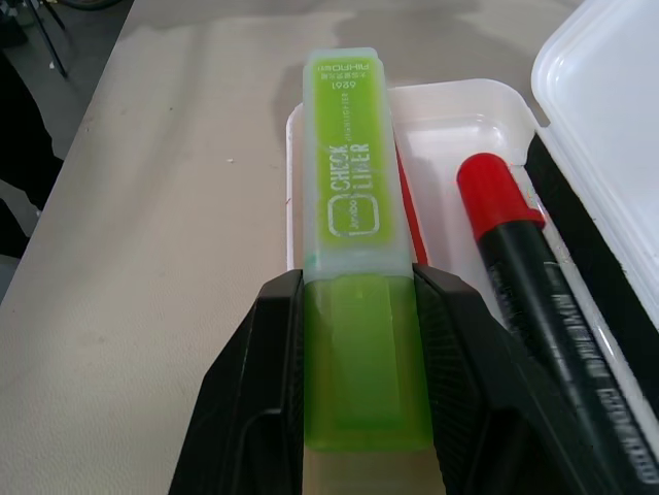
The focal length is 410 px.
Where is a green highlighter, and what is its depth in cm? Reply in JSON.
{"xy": [365, 375], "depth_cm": 7.9}
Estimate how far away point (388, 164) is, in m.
0.11
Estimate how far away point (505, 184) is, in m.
0.12
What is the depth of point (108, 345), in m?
0.12
